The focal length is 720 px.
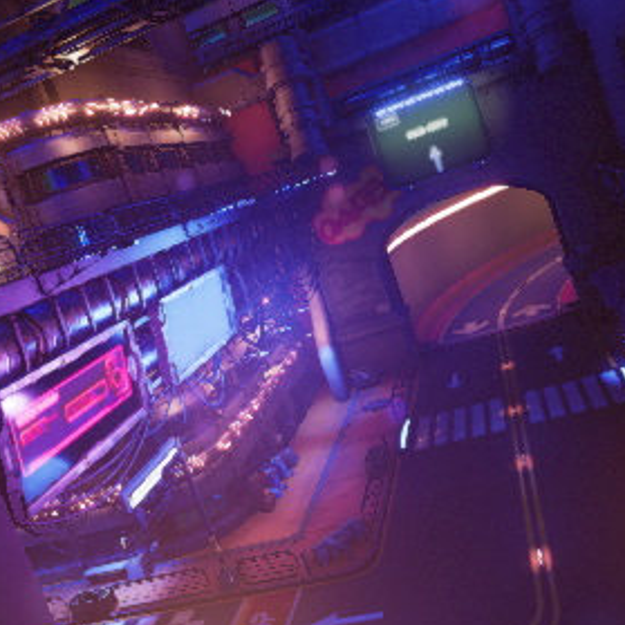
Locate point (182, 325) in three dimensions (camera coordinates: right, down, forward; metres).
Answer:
(-4.84, 0.43, 26.20)

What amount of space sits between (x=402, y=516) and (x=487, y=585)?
23.9 ft

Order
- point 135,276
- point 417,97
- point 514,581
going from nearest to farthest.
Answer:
point 135,276 → point 514,581 → point 417,97

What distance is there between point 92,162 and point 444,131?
82.1ft

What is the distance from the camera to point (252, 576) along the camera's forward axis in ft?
104

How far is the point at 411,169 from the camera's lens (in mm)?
50291

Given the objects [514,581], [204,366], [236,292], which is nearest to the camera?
[514,581]

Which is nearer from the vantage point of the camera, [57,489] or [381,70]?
[57,489]

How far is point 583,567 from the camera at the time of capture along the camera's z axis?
85.1 ft

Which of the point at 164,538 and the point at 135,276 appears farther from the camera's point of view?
the point at 164,538

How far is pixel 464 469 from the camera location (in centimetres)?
3614

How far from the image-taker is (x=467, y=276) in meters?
74.2

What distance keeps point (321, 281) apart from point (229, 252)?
68.1 feet

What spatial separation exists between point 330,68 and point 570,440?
3120 cm

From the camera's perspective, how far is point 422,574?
28756 mm

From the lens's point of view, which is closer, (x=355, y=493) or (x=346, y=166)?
(x=355, y=493)

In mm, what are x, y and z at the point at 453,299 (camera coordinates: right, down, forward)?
(13690, -1530, 71415)

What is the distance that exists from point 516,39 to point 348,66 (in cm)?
1172

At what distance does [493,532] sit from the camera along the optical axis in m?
30.0

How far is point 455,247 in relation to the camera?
2934 inches

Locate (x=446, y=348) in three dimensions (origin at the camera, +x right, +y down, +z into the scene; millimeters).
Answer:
(10359, 2638, 56960)

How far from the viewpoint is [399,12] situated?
4978cm

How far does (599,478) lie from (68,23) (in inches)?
1122
